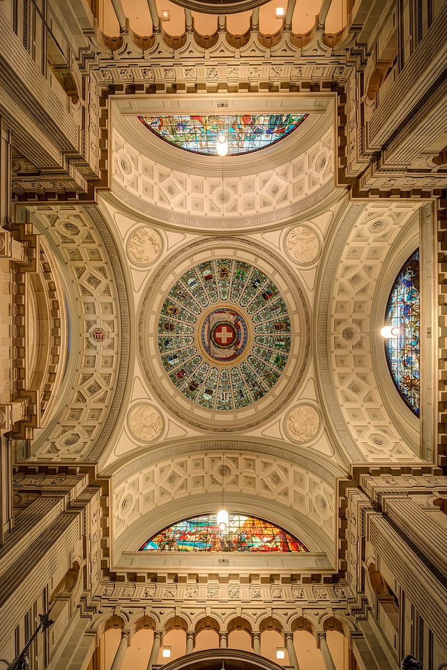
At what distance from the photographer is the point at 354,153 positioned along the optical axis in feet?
39.0

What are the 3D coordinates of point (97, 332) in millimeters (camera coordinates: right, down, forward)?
(-5804, -112, 17703)

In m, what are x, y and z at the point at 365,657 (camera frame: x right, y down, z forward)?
(4.31, 9.76, 11.67)

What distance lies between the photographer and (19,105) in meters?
8.89

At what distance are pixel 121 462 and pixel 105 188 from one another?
11.0 metres

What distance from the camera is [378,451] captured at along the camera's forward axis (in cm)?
1602

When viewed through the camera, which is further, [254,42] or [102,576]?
[102,576]

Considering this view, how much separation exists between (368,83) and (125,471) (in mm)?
16443

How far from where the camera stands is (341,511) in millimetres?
14320

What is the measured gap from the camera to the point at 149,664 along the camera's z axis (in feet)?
39.2

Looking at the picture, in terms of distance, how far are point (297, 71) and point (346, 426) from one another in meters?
13.6

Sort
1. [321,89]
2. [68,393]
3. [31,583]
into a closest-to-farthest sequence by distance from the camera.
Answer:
[31,583] < [321,89] < [68,393]

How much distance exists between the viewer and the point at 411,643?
32.7 ft

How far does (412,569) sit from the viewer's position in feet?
32.0

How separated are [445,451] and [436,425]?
3.40 feet

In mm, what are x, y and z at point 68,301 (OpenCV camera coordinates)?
(-6893, -1475, 17141)

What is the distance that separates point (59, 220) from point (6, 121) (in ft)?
21.4

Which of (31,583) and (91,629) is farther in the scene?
(91,629)

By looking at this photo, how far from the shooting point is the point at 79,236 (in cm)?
1608

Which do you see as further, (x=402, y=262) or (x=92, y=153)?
(x=402, y=262)

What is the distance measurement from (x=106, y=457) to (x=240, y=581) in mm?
7040

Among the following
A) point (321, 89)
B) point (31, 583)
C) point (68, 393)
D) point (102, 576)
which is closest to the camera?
point (31, 583)

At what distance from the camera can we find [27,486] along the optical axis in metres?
13.2
